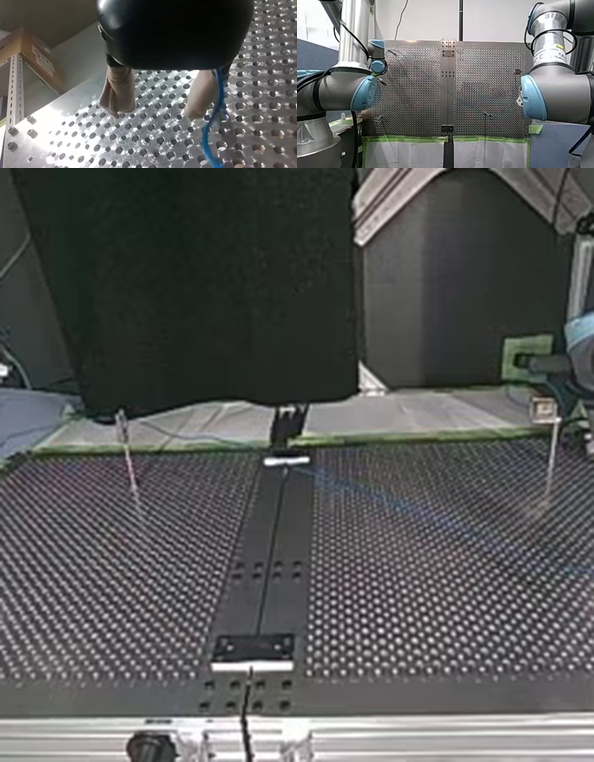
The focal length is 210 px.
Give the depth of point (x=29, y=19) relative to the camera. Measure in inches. Roughly 76.3 in from the viewpoint.
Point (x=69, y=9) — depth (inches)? Its depth is about 82.4 in.
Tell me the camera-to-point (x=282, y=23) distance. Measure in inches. Somewhere near 10.0 in.
